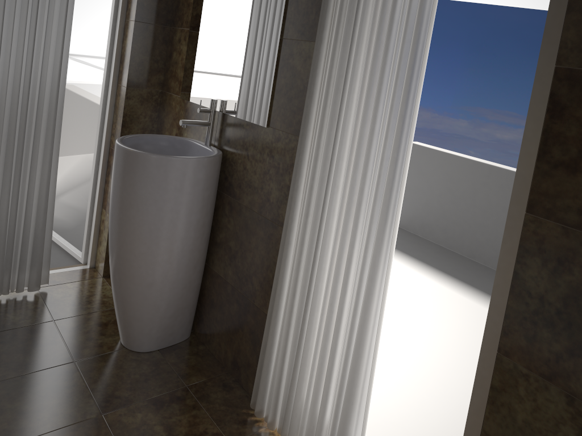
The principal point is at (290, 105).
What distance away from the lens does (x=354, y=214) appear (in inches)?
61.9

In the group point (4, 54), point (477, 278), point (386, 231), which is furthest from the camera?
point (477, 278)

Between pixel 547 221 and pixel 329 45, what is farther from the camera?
pixel 329 45

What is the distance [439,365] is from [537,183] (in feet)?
5.54

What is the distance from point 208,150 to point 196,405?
1000 millimetres

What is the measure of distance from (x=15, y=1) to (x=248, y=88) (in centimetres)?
114

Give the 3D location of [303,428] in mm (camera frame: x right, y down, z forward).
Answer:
(41, 1098, 1667)

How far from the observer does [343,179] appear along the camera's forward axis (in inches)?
64.3

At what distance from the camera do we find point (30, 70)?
2285 mm

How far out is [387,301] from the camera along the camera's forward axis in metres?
3.04

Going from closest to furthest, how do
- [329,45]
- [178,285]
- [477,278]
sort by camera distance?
[329,45], [178,285], [477,278]

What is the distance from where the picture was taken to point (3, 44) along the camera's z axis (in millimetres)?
2228

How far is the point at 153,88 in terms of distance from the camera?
2.73 meters

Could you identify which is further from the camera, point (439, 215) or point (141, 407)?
point (439, 215)

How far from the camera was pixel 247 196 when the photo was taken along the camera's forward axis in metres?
2.06

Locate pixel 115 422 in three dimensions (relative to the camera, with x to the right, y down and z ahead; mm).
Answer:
(-618, 1115, 1725)

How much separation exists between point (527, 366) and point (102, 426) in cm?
141

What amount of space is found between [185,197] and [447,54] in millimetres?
14275

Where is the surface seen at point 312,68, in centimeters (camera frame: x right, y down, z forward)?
(8, -13, 174)

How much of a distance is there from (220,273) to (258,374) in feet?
1.55

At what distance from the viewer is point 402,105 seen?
4.68 ft

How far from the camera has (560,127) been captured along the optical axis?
1.13 meters
